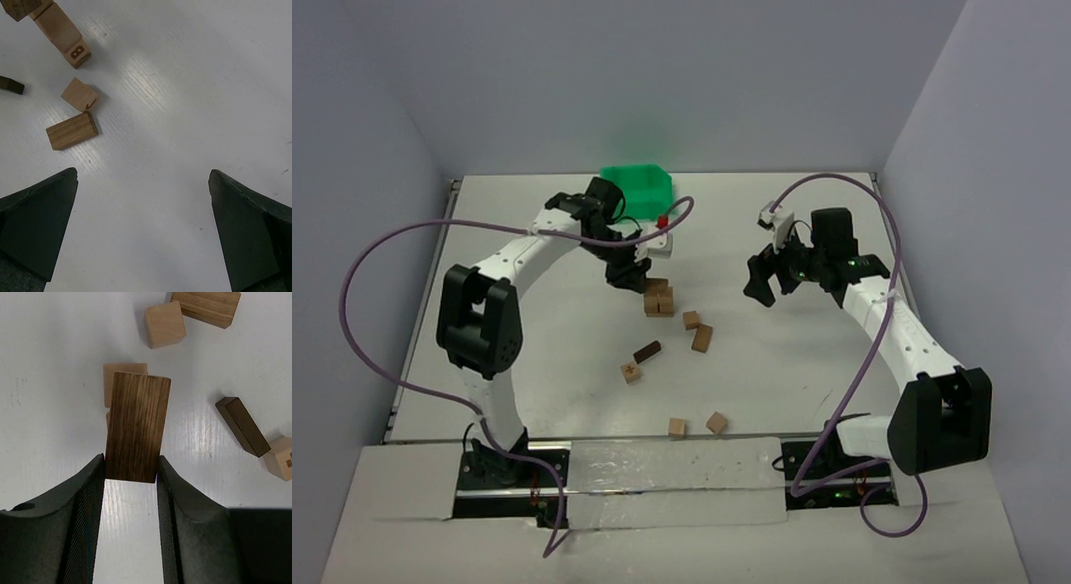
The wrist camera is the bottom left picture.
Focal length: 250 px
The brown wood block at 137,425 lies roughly 2.6 cm from the fingertips.
